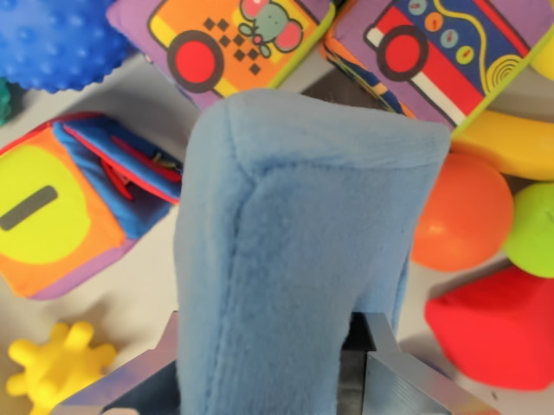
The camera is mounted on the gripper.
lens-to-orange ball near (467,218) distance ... 23.7 centimetres
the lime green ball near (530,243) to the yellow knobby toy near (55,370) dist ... 31.2 centimetres
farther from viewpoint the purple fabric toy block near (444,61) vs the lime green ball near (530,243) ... the lime green ball
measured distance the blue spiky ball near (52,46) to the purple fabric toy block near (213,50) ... 8.0 centimetres
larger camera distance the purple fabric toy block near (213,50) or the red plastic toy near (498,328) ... the red plastic toy
